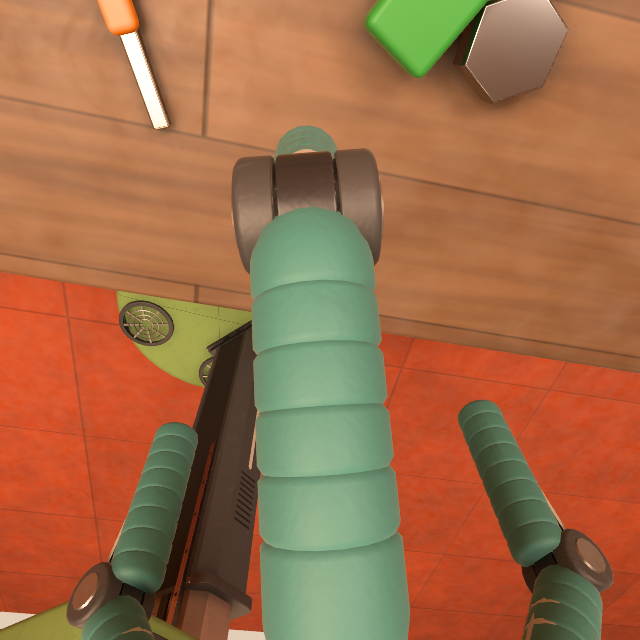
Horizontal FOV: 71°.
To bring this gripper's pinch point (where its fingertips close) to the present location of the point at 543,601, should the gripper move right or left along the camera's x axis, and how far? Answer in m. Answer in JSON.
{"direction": "right", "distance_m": 0.048}

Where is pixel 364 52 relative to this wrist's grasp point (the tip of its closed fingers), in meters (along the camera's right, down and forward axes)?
(0.032, -0.209, 0.198)

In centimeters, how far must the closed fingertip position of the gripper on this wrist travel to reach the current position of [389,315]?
33.4

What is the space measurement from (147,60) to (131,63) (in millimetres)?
12

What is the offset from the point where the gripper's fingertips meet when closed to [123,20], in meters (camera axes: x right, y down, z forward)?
(-0.135, -0.216, 0.172)

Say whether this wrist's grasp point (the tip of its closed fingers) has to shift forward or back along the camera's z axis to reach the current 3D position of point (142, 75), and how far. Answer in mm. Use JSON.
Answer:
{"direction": "forward", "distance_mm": 198}

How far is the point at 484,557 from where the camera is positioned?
7.232 feet

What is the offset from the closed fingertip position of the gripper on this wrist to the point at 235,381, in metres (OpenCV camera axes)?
(-0.184, 0.123, 0.832)

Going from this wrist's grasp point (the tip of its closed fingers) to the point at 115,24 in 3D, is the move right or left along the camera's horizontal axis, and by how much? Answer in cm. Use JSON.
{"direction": "left", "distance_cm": 14.1}

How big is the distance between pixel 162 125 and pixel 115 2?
80 mm

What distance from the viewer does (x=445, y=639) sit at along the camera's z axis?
106.84 inches

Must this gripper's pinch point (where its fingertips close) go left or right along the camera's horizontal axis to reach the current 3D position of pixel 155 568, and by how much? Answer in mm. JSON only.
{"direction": "left", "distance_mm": 42}

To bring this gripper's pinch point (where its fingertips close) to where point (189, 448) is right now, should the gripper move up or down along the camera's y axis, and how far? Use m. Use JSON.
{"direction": "down", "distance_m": 0.030}

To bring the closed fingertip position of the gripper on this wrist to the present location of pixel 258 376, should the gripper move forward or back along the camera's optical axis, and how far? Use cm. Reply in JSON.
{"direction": "back", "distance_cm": 8.8}

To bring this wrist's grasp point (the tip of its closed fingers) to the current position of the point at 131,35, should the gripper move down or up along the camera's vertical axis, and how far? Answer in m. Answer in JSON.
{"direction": "up", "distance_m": 0.213}

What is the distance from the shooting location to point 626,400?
1624 mm

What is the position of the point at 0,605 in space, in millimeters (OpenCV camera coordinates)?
(-1750, 1564, 2434)

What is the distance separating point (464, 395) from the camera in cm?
160.4

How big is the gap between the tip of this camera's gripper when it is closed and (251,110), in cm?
28.6

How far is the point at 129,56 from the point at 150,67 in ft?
0.049
